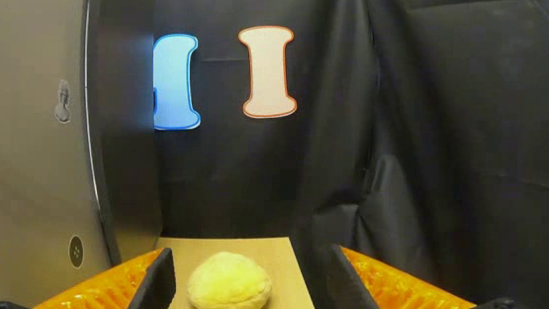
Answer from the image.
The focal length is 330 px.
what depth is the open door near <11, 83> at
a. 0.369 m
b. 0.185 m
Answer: b.
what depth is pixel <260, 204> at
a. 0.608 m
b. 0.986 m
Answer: b.
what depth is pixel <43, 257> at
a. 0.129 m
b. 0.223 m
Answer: b.
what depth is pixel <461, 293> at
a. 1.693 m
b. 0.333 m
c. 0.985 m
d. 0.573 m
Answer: d.
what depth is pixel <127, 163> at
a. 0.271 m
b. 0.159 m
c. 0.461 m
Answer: c.
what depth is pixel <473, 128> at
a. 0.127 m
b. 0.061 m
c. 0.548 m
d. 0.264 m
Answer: c.
